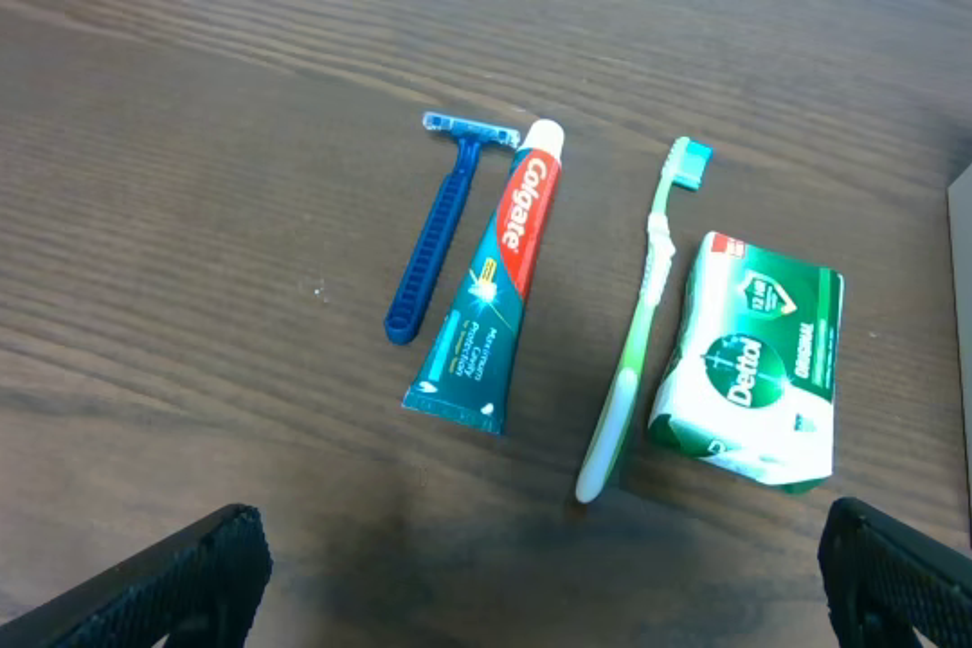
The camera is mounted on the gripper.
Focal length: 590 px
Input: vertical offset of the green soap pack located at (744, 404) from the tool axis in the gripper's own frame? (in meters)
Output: Move 0.033 m down.
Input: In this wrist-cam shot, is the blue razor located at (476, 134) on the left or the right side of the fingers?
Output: I'm going with left.
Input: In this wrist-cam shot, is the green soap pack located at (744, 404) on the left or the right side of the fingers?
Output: I'm going with right.
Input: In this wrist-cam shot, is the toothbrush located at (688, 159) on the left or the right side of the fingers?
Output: I'm going with right.
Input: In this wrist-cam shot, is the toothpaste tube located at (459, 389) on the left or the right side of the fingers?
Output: I'm going with left.
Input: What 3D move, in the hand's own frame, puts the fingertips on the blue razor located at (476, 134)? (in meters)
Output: Move the gripper 0.025 m left, 0.033 m up and 0.212 m forward.
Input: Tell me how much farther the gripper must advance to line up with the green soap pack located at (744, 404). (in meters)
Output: 0.086 m in the pointing direction.
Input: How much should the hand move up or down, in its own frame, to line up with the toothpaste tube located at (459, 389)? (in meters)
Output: The gripper should go 0.037 m down.
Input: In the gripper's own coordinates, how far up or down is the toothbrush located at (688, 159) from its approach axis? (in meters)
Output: Move the gripper 0.021 m up.
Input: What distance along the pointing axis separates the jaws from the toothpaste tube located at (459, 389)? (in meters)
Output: About 0.102 m, forward only.
